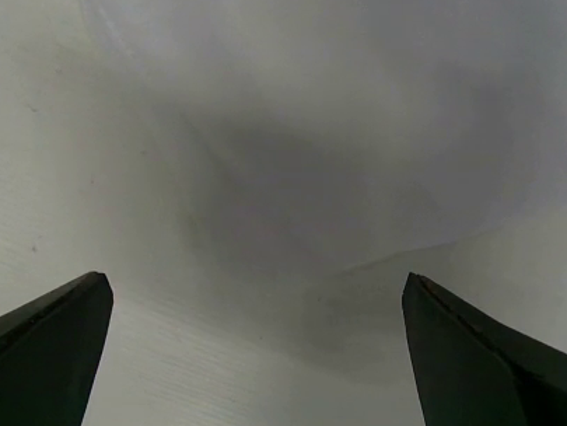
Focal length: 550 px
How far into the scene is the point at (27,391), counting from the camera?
10.0 cm.

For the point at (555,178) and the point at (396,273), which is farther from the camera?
The point at (396,273).

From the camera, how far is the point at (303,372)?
22.5 cm.

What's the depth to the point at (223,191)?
18.2 cm.

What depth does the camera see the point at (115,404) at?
26.6 cm.

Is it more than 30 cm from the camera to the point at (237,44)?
Nope.

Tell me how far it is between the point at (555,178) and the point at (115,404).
22.0 cm.

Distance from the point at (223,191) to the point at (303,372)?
8.9 cm.

